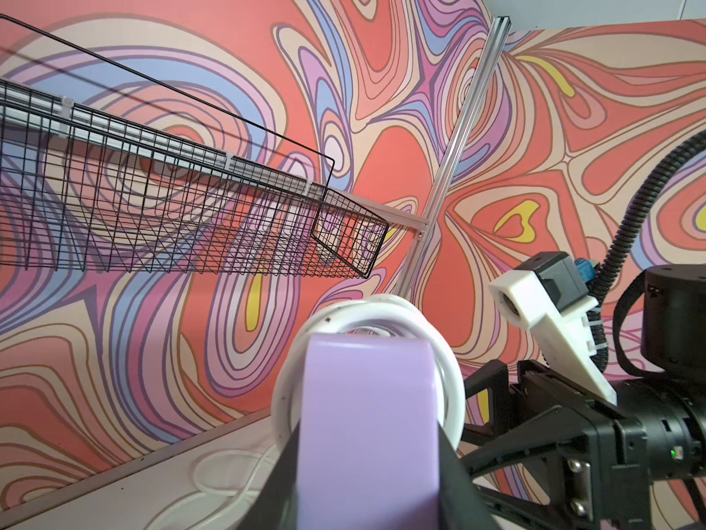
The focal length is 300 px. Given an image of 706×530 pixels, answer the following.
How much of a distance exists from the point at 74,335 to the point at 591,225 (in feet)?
2.902

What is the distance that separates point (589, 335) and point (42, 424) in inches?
23.40

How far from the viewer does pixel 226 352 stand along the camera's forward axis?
55.1 centimetres

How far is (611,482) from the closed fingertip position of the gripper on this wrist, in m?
0.149

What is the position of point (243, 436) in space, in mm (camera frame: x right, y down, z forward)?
(-204, 302, 568)

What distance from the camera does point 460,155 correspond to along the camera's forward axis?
2.604 ft

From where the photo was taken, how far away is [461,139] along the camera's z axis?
78.1 centimetres

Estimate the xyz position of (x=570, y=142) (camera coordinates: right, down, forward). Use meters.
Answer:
(0.474, -0.249, 0.626)

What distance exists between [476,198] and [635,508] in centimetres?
69.8

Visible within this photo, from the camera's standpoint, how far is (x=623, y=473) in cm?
14.7

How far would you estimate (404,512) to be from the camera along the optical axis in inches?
2.81

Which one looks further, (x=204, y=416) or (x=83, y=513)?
(x=204, y=416)

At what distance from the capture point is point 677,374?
0.178 meters

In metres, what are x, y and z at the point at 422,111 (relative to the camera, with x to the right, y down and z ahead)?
(0.161, -0.334, 0.676)

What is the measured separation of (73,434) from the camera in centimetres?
41.7

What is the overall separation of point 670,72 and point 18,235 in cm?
100.4

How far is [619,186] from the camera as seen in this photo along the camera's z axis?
569 millimetres

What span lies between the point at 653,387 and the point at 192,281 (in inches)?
20.53

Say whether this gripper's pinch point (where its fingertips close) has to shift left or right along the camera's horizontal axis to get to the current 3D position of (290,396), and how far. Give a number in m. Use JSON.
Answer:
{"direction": "left", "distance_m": 0.024}

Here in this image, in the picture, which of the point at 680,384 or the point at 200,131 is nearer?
the point at 680,384

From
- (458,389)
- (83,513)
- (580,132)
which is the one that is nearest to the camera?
(458,389)

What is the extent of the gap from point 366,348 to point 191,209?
0.425m

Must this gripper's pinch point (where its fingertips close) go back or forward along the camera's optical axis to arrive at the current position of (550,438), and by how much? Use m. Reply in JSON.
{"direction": "forward", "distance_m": 0.060}

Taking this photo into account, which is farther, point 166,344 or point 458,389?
point 166,344

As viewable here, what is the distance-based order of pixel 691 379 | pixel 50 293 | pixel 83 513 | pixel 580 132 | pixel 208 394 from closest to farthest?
pixel 691 379 → pixel 50 293 → pixel 83 513 → pixel 208 394 → pixel 580 132

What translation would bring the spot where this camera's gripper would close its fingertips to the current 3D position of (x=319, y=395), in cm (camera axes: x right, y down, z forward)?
(-1.2, -1.8, -2.0)

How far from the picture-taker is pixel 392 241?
79.0cm
